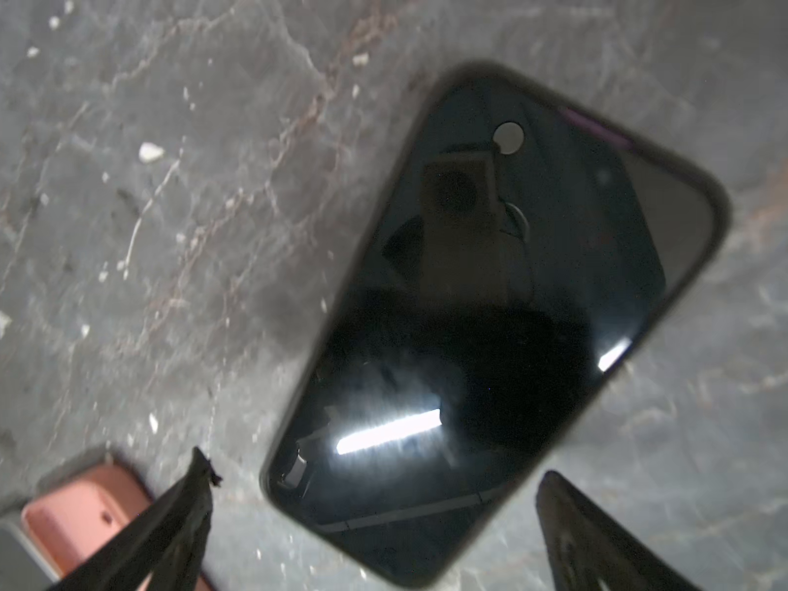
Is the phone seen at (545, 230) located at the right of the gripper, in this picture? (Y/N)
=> Y.
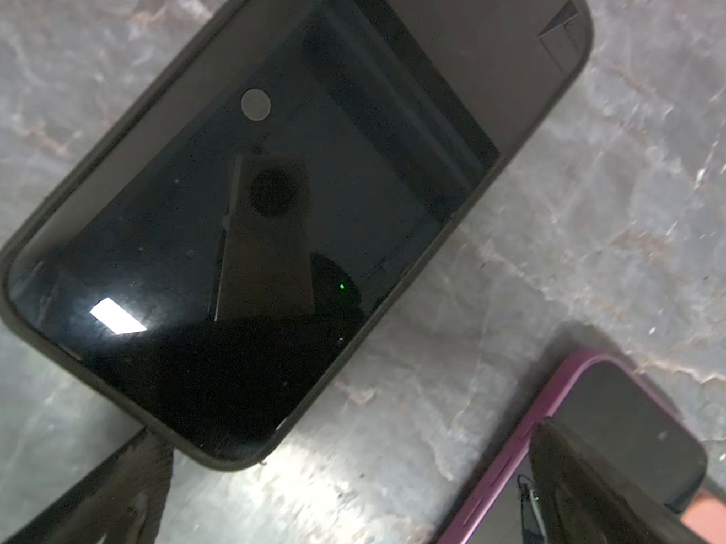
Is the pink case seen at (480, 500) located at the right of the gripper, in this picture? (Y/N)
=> Y.
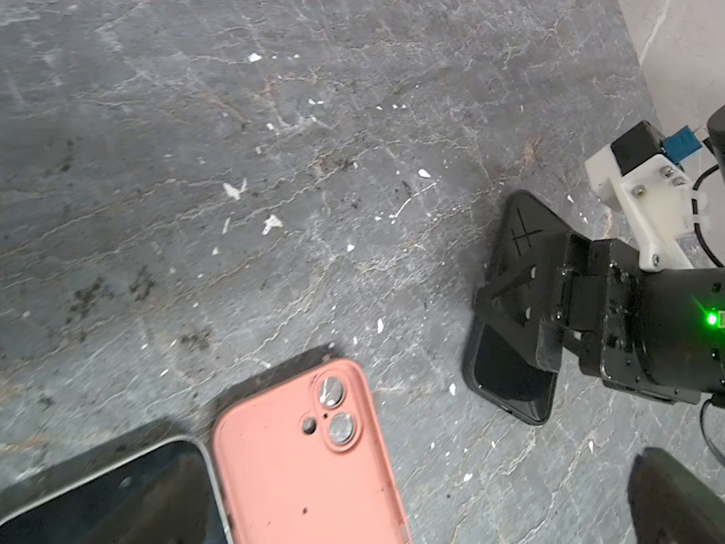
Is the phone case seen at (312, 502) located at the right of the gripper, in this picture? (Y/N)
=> N.
